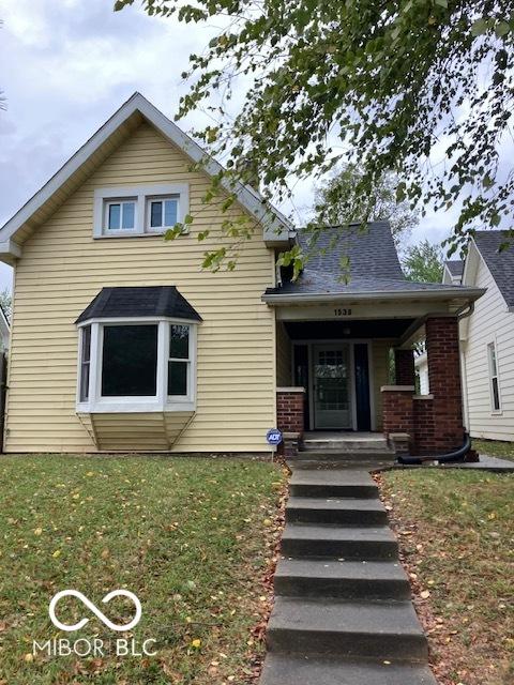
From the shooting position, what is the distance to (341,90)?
14.5ft

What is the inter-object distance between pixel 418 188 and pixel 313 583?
13.4ft

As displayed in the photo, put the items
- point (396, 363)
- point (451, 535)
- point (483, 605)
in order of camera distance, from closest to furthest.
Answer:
point (483, 605) < point (451, 535) < point (396, 363)

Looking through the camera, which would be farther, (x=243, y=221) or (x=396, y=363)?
(x=396, y=363)

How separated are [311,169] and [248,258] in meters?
4.97

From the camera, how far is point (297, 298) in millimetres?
9523

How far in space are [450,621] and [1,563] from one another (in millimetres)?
3678

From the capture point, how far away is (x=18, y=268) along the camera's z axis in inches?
421

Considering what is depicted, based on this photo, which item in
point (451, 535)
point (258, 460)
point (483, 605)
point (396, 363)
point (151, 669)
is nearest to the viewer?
point (151, 669)

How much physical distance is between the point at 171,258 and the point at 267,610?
23.5 ft

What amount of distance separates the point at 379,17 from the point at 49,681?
5537 mm

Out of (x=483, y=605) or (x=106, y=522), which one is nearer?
(x=483, y=605)

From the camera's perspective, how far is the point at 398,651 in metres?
3.86

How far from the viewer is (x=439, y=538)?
5207 mm

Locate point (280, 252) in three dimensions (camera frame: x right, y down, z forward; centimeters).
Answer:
(44, -171, 1029)

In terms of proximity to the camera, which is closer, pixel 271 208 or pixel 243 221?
pixel 243 221

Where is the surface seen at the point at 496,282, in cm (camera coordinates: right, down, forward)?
(630, -159, 1434)

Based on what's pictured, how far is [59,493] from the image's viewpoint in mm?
6352

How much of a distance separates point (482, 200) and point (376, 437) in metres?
5.59

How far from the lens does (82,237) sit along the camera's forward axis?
34.7 ft

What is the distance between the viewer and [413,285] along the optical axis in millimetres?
9742

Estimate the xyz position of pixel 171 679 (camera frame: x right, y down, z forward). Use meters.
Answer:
(-0.54, 2.14, 3.46)

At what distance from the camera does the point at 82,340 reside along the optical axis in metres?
10.2
